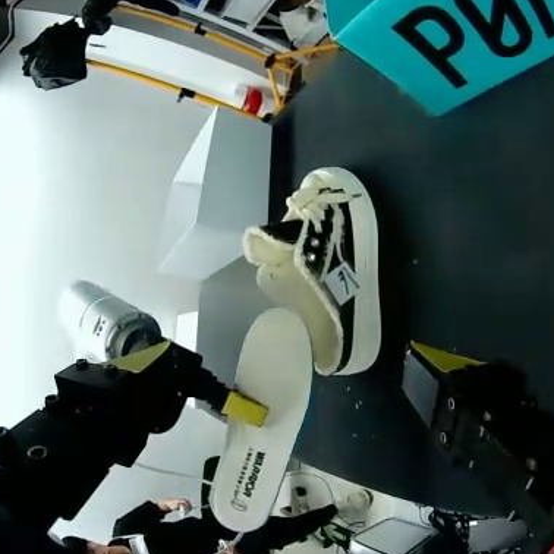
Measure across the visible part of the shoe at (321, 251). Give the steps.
Real size ≈ 19.0 cm
Edge pixels: (288, 200), (382, 342)
Size in pixels = √((382 - 288)² + (342 - 200)²) = 170 px
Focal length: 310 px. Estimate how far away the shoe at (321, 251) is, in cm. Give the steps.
Distance = focal length · real size / size in pixels = 310 · 19.0 / 170 = 34.6 cm
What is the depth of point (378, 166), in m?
0.375
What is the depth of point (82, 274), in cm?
144.7
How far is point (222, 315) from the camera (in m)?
0.694
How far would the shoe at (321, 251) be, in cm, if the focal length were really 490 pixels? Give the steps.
Distance = focal length · real size / size in pixels = 490 · 19.0 / 170 = 54.8 cm
